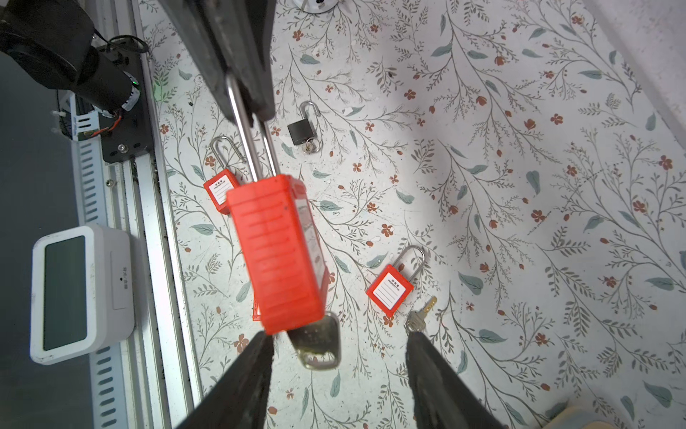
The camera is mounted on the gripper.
(1) If the white timer at column 82, row 290 slid sideways at a constant speed, which way, left or right, would get it out of the photo later?
Solution: right
(2) To place a cup beside the white timer at column 82, row 290 on the side away from the loose key at column 419, row 315, should it go right or left of the white timer at column 82, row 290 in the image?
Solution: left
